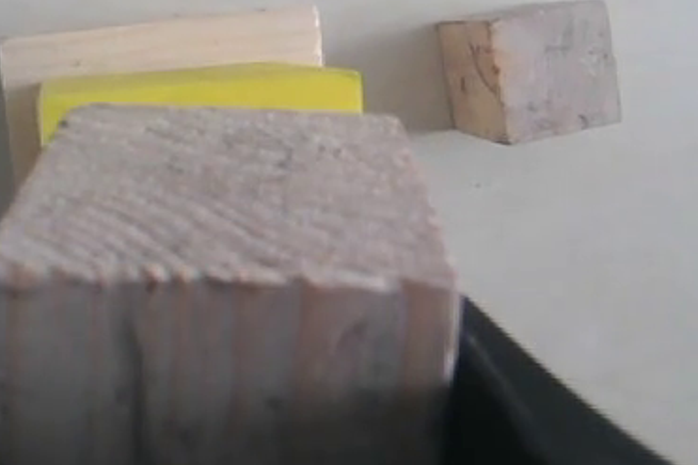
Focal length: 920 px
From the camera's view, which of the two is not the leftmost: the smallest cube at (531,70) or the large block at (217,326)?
the smallest cube
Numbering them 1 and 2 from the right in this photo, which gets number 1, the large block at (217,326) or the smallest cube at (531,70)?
the smallest cube
